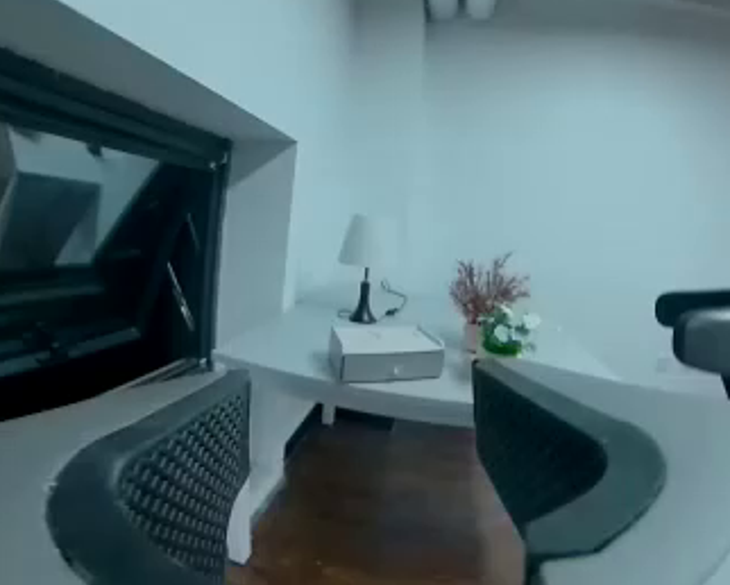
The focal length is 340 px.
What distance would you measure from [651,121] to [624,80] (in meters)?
0.275

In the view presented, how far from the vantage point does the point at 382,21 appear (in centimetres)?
143.7

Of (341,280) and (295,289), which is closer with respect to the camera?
(295,289)

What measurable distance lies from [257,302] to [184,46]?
87.4 centimetres

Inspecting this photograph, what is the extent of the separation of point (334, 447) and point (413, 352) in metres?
1.111

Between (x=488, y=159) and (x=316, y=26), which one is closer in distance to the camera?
(x=316, y=26)

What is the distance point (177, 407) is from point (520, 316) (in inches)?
29.22

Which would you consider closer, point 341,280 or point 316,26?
point 316,26

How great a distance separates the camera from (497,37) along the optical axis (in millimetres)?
1479

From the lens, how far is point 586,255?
5.339 ft

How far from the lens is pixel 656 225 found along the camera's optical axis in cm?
151.5

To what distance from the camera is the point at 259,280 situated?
119.0 cm

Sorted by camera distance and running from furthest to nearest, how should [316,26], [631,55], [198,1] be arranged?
[631,55], [316,26], [198,1]

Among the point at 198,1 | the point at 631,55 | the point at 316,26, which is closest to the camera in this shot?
the point at 198,1

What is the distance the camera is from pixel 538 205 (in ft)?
5.349

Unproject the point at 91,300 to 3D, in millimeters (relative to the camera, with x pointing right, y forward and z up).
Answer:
(-1113, 1215, -98)

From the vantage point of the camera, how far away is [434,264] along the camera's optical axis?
1794mm

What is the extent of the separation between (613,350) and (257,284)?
1.809 m

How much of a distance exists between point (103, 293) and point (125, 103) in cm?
94.0

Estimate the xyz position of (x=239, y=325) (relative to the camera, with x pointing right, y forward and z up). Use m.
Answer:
(-0.455, 1.241, -0.133)

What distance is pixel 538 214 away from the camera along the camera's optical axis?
5.380ft

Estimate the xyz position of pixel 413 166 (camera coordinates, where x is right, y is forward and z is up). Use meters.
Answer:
(0.247, 1.596, 0.611)

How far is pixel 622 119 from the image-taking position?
143.7 centimetres
